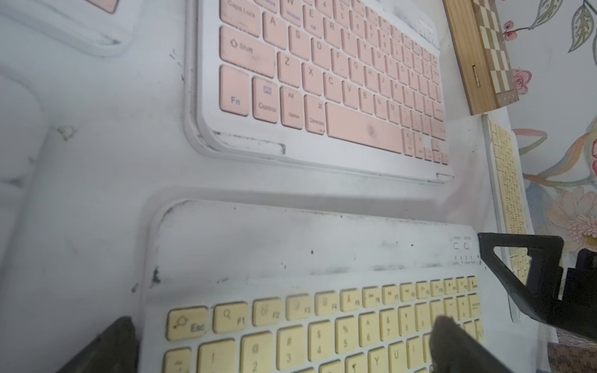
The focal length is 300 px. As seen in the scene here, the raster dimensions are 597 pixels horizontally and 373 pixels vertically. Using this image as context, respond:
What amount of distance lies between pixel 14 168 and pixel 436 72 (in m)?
0.30

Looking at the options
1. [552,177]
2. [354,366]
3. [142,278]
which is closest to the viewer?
[142,278]

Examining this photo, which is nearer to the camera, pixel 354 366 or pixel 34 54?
pixel 34 54

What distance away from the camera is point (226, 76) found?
0.392ft

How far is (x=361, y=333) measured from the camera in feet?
0.53

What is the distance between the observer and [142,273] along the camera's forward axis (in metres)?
0.10

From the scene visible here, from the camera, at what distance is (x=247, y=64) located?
12.8cm

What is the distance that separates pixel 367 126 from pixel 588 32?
55.0cm

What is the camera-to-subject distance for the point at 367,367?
0.527ft

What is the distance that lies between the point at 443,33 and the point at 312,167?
289 mm

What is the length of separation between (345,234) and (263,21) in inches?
4.35

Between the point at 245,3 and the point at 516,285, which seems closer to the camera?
the point at 245,3

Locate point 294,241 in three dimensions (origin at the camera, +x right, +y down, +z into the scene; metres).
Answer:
(-0.002, 0.023, 0.141)

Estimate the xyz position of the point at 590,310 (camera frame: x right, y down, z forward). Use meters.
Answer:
(0.212, 0.083, 0.233)

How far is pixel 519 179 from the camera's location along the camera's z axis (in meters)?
0.47

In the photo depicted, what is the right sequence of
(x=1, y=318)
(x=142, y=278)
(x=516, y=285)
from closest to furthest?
(x=1, y=318) < (x=142, y=278) < (x=516, y=285)

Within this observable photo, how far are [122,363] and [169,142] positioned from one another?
0.07 metres

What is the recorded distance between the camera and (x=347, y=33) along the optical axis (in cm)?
18.6

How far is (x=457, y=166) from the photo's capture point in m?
0.32

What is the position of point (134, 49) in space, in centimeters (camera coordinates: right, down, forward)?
(-6.1, -4.8, 10.6)

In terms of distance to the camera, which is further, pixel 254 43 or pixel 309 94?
pixel 309 94

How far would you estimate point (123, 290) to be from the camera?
97 millimetres

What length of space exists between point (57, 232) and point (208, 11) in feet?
0.30
